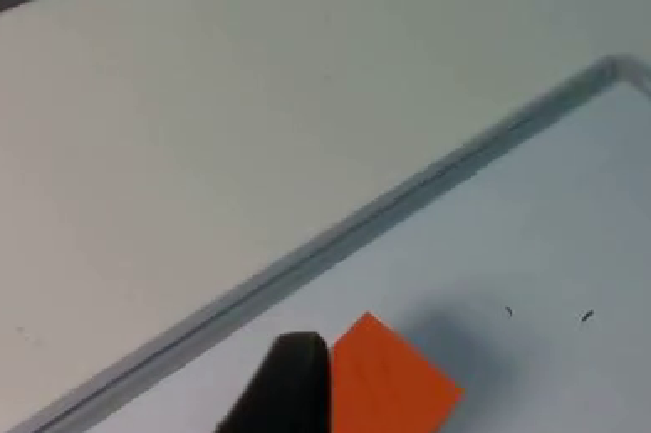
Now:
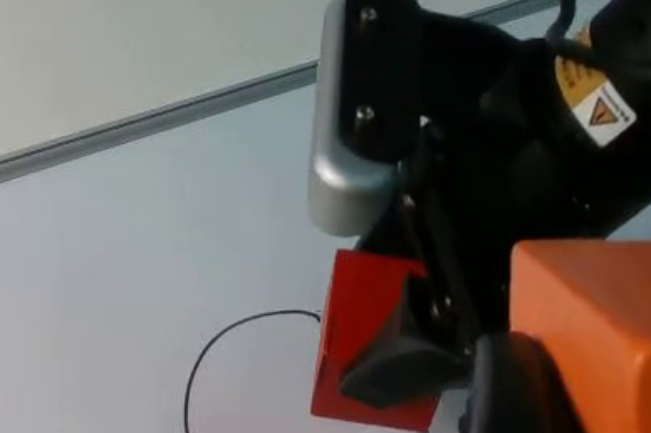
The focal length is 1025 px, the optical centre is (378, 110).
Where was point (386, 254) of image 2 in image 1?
out of view
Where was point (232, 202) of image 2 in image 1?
out of view
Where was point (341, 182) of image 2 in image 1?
out of view
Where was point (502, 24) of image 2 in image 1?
[389, 231]
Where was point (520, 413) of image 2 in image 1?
on the gripper
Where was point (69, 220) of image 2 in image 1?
out of view
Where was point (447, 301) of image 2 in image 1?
out of view
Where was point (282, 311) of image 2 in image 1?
out of view
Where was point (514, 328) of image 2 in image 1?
moved
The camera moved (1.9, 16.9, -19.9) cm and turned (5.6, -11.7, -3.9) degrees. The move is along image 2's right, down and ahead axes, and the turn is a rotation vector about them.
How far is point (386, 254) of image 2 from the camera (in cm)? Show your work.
In image 1: out of view, so can't triangulate
Depth ≈ 41.1 cm
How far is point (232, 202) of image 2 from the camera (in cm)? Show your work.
In image 1: out of view, so can't triangulate
Depth ≈ 55.1 cm
